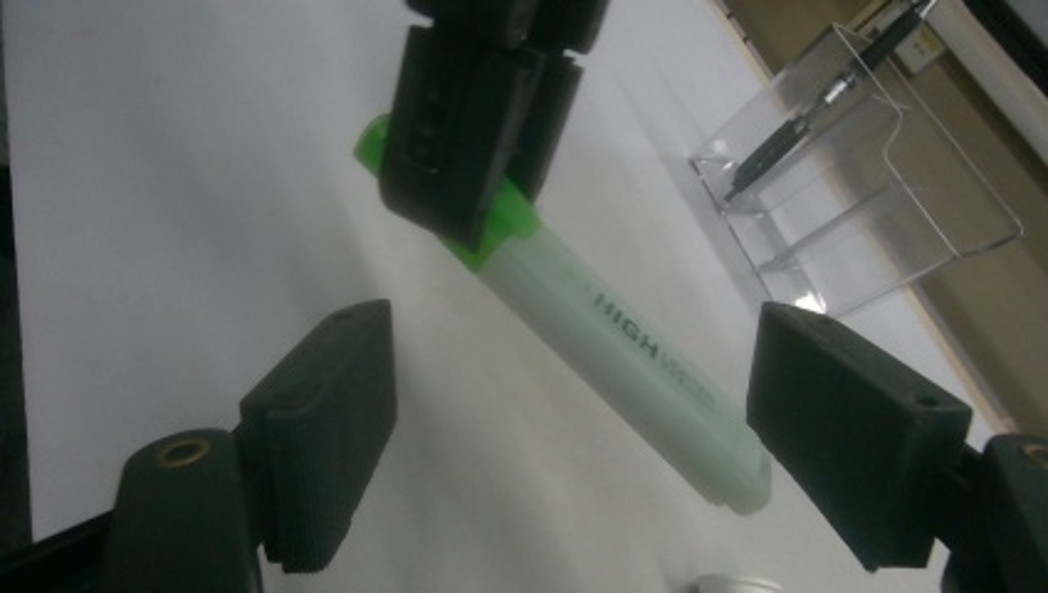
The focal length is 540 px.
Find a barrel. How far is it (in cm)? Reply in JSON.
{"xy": [619, 337], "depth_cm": 11.9}
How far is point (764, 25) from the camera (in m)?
1.607
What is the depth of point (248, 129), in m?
0.180
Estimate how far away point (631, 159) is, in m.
0.300
